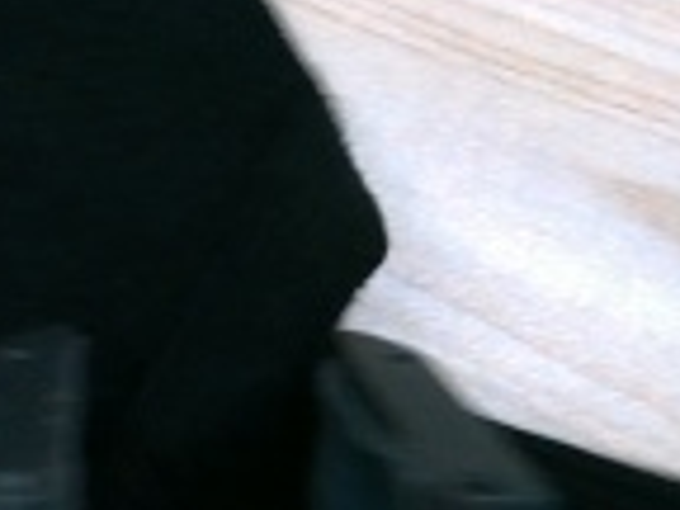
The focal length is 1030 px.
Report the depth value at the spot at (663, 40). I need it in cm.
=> 14.5
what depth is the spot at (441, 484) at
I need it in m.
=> 0.074
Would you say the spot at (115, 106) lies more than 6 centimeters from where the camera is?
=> Yes
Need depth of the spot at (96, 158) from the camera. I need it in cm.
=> 10.3
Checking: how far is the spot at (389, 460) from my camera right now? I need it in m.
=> 0.078
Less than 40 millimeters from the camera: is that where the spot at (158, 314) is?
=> No
